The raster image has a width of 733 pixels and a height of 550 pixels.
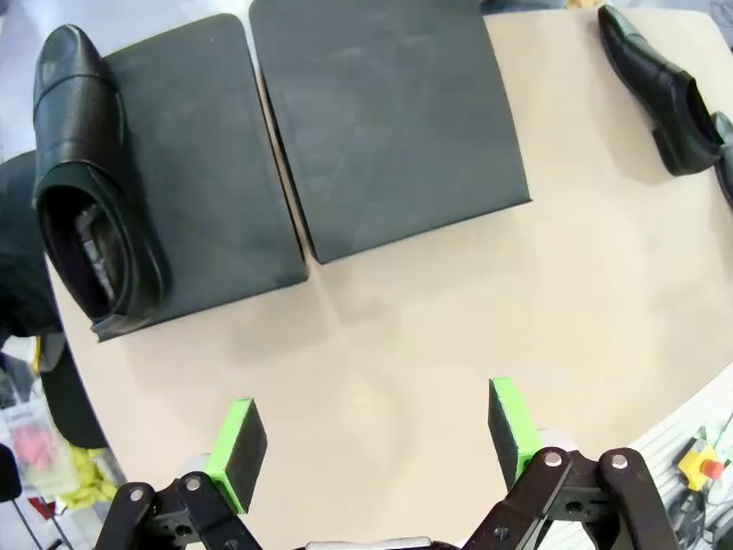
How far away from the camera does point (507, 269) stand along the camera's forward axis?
0.404 m

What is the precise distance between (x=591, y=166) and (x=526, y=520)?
0.427m

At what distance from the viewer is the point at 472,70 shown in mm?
307

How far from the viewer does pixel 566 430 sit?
0.400 meters

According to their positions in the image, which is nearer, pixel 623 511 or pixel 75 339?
pixel 623 511

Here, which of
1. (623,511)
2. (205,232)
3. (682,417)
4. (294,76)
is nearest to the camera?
(623,511)

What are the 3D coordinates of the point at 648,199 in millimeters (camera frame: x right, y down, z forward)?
(325, -95, 400)

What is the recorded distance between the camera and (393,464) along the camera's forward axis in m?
0.405

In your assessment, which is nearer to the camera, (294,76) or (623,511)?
(623,511)

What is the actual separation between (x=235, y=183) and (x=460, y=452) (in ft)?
1.110

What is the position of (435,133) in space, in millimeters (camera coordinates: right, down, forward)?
(54, -119, 316)

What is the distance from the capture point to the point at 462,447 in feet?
1.322

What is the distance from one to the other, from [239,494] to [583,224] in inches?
16.40

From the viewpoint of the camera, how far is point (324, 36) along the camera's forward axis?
11.88 inches

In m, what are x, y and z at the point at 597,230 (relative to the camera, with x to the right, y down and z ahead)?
(0.247, -0.055, 0.402)

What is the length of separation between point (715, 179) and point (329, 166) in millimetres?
494

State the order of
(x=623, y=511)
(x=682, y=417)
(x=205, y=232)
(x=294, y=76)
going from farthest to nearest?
(x=682, y=417)
(x=205, y=232)
(x=294, y=76)
(x=623, y=511)

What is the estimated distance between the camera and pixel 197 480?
0.097 meters

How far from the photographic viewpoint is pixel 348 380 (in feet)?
1.335

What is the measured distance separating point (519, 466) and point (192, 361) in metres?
0.386

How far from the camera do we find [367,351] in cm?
40.7

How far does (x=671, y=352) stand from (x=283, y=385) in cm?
44.6

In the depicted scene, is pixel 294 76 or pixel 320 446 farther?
pixel 320 446
